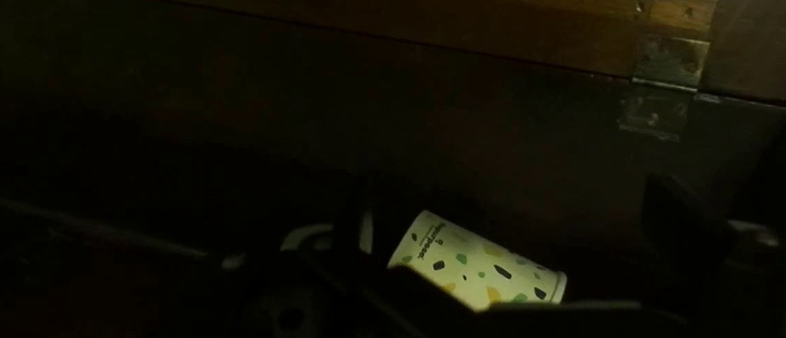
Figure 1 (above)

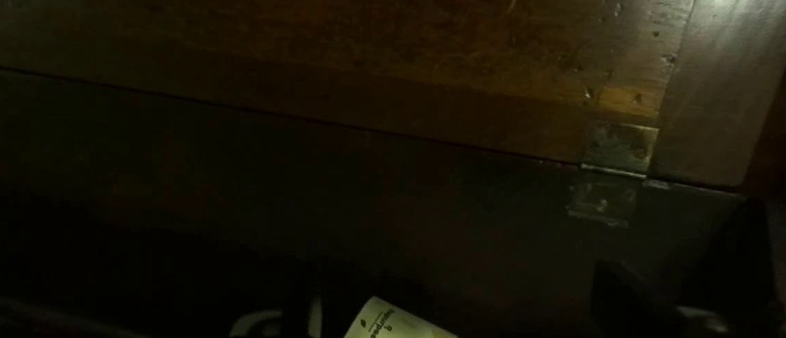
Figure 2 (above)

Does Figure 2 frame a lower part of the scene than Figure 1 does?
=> No
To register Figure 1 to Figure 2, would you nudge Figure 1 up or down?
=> Down
